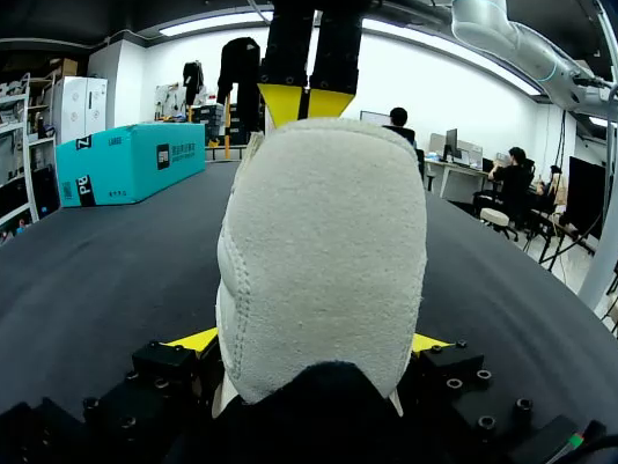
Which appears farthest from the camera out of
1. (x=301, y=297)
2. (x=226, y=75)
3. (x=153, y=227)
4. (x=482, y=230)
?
(x=226, y=75)

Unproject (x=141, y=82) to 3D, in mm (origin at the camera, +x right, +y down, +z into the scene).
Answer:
(-2542, -2301, 2550)

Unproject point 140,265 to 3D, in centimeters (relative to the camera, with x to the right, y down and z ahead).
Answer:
(-17.0, 3.3, 20.3)

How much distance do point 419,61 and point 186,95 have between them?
10.198ft

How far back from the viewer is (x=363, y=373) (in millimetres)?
57

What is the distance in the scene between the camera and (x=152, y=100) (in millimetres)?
2695

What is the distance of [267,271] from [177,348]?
4.6 cm

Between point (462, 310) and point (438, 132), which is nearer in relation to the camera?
point (462, 310)

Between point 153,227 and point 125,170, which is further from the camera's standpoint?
point 125,170

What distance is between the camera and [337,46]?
0.088 m

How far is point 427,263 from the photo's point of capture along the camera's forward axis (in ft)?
0.791

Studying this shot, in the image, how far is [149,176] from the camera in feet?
1.407

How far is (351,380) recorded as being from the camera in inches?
2.12

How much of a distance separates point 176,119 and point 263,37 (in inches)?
65.09

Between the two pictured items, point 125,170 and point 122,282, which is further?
point 125,170

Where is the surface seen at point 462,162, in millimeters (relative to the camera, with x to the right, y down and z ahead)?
(2155, -992, 2860)

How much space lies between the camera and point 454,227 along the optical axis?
35.9cm

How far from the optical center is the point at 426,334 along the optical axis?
145mm

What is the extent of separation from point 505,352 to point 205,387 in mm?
190

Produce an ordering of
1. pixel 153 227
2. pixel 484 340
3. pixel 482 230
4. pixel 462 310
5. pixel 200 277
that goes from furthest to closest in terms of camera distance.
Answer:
pixel 482 230 → pixel 153 227 → pixel 200 277 → pixel 462 310 → pixel 484 340

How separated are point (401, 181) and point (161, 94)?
12.978 ft

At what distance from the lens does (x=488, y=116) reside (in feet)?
9.449

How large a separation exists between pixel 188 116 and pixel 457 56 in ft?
12.526
